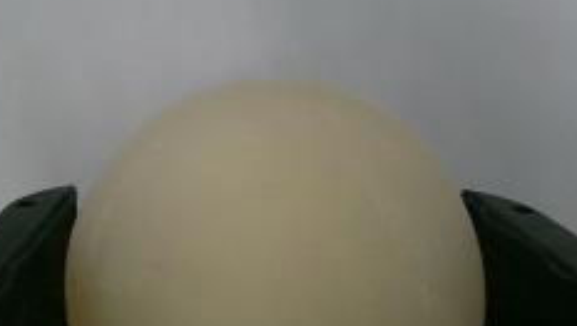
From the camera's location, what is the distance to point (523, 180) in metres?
0.12

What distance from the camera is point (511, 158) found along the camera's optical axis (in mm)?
121

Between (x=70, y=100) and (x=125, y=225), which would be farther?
(x=70, y=100)

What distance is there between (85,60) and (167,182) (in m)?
0.06

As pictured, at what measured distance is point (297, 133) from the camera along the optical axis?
0.248 feet

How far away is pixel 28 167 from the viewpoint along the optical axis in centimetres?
11.0

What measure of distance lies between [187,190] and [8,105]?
2.46 inches

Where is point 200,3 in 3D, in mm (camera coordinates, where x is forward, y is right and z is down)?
(117, -20, -35)

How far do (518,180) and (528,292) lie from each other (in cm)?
4.5

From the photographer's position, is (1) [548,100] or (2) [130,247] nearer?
(2) [130,247]

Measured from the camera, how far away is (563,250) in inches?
3.10

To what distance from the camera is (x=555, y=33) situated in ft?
0.41

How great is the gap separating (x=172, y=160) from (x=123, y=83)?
1.86 inches

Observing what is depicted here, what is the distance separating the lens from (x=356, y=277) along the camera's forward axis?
0.07m

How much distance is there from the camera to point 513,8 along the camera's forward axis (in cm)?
12.5

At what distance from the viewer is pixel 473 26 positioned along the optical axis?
0.404 feet

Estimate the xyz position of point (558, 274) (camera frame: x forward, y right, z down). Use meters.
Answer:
(0.075, 0.034, 0.015)

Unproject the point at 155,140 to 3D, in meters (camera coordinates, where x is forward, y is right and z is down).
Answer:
(0.077, -0.019, -0.003)

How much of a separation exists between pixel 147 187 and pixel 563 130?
0.301ft

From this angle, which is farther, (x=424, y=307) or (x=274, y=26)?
(x=274, y=26)
